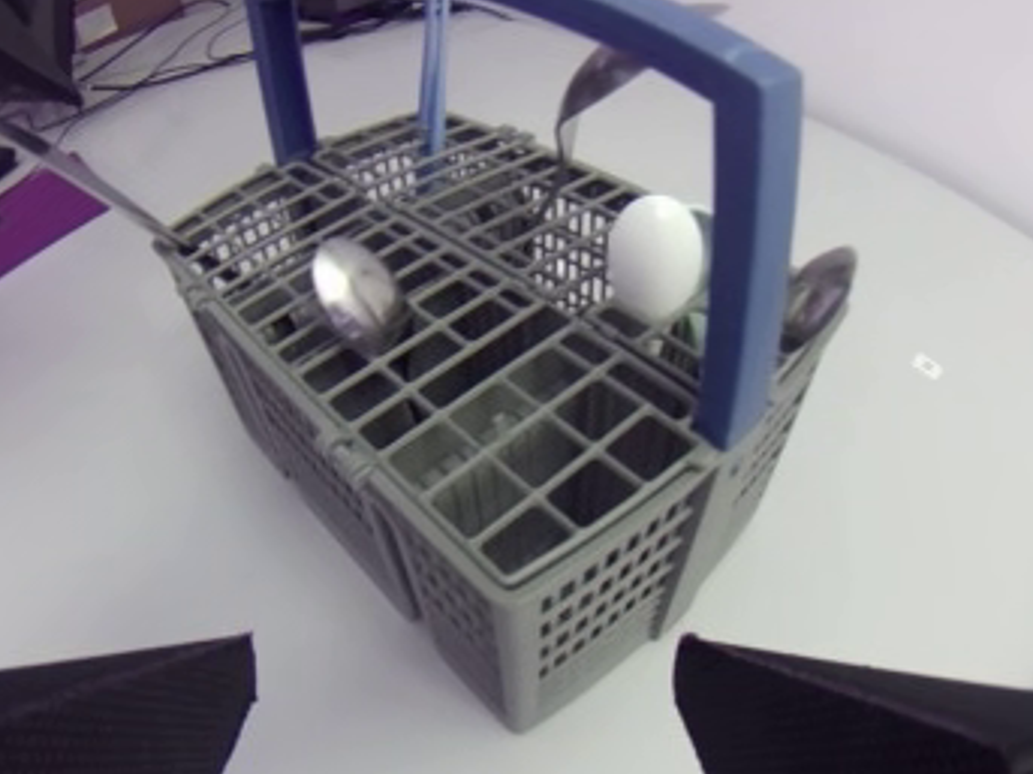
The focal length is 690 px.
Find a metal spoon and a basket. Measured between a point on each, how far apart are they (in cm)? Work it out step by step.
Metal spoon: pixel (362, 299), depth ≈ 18.5 cm
Basket: pixel (531, 462), depth ≈ 16.8 cm
Offset across the image ≈ 6.4 cm
Depth offset = 18.5 − 16.8 = 1.7 cm
Total distance = √(offset across the image² + depth offset²) = √(6.4² + 1.7²) = 6.6 cm
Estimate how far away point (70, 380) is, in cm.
38.5
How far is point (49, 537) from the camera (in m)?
0.311
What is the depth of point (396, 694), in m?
0.250
